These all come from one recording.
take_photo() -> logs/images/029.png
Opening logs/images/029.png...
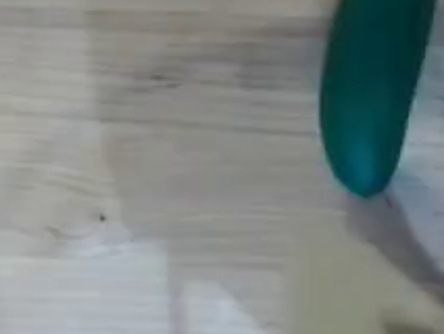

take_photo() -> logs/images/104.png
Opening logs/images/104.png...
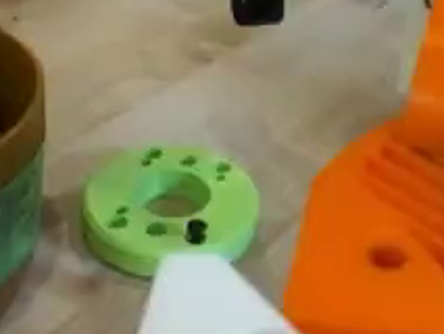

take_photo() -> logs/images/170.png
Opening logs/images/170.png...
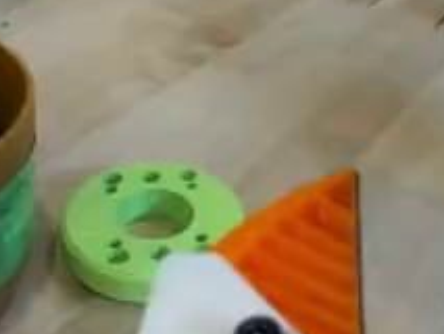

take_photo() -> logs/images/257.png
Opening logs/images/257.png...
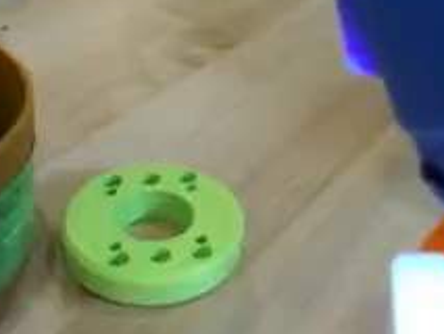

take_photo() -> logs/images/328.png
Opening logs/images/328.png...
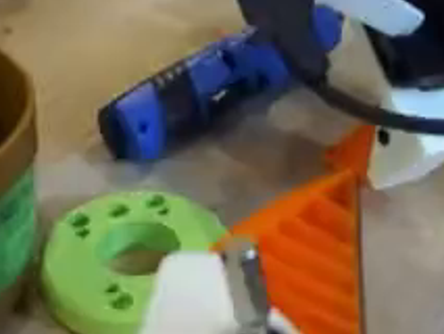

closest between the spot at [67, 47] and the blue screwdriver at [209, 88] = The blue screwdriver at [209, 88]
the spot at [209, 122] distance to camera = 47.7 cm
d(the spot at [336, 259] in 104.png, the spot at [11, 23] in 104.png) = 45.5 cm
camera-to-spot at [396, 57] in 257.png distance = 12.2 cm
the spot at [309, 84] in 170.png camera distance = 53.6 cm
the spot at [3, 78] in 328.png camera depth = 36.1 cm
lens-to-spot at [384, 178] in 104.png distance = 18.0 cm
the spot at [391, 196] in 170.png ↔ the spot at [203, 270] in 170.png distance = 33.6 cm
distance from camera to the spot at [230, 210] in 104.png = 39.5 cm
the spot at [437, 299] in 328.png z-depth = 37.9 cm
